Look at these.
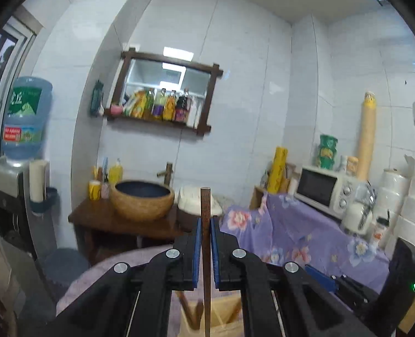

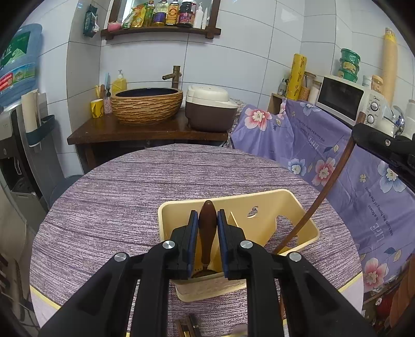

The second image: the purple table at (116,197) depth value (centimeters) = 32
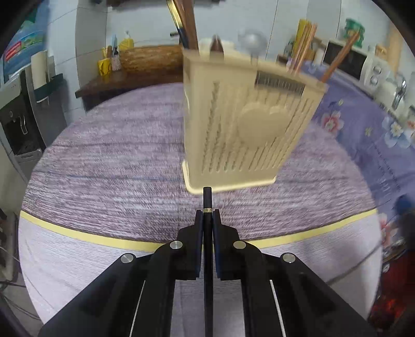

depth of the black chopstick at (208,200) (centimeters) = 13
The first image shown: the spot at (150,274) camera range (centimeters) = 6
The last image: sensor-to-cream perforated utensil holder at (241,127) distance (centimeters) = 14
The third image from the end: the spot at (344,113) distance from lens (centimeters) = 103
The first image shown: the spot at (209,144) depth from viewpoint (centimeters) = 128
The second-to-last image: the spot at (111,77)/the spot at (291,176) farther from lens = spot at (111,77)
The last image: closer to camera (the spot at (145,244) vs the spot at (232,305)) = spot at (232,305)
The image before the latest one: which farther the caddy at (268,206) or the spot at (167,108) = spot at (167,108)
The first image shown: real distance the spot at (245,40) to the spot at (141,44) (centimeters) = 91
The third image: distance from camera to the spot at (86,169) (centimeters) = 20
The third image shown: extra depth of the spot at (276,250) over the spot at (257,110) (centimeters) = 3
